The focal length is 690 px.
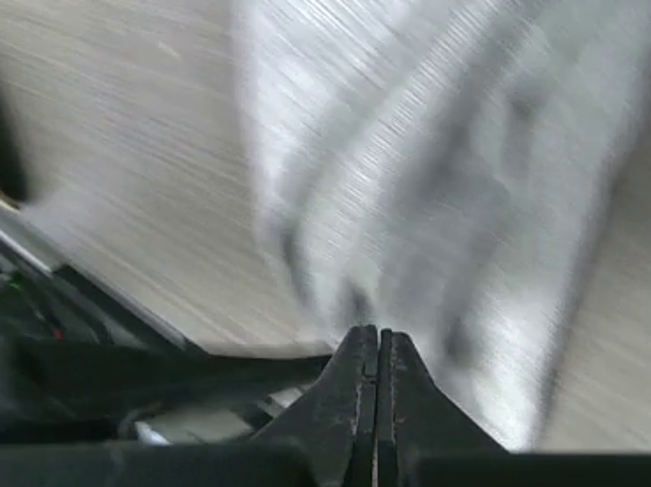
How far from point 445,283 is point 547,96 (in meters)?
0.069

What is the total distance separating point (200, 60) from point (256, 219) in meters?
0.061

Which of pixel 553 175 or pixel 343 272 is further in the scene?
pixel 343 272

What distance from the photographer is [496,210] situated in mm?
170

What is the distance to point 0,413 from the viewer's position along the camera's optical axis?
6.13 inches

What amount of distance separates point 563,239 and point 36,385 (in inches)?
5.04

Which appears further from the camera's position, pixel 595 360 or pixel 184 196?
pixel 184 196

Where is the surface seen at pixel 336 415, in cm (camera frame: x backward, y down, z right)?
(-9.2, 2.3, 0.2)

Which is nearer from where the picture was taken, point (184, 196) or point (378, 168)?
point (378, 168)

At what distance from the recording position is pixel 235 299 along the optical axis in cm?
31.5

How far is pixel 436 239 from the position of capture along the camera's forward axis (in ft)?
0.621

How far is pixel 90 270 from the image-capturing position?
1.470 feet

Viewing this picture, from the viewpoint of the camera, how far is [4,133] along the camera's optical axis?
436 mm

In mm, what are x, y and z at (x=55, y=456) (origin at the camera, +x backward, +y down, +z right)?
(-36, 11, -14)

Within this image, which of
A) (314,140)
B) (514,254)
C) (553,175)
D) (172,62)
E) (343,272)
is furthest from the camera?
(172,62)

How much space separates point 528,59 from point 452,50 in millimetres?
19

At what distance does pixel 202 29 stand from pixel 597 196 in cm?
14.1

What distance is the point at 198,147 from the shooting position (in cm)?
26.9

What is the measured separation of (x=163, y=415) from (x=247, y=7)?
0.381ft

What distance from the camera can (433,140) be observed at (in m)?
0.172

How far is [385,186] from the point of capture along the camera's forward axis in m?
0.192

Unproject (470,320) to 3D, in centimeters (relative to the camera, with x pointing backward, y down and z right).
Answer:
(-19.7, 2.2, 4.2)

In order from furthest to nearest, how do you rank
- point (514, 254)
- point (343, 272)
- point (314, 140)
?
point (343, 272) → point (314, 140) → point (514, 254)
